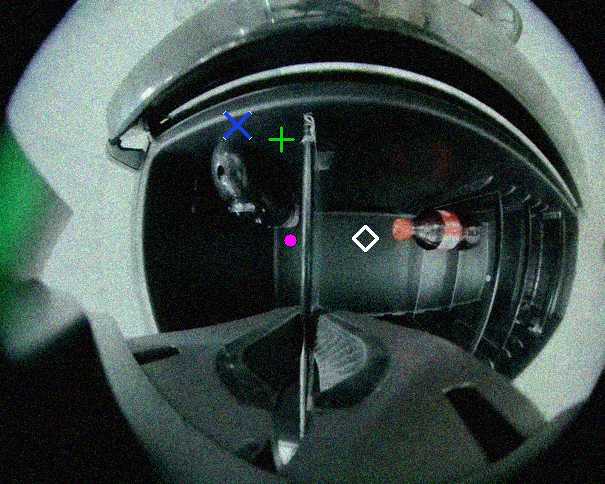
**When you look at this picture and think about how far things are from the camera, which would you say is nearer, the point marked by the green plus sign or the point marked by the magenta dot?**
the point marked by the green plus sign

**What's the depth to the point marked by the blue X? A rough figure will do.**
76 millimetres

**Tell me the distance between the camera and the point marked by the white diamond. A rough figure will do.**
343 millimetres

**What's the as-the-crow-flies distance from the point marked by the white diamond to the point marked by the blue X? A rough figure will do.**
340 millimetres

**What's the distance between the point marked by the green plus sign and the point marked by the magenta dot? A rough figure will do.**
279 millimetres

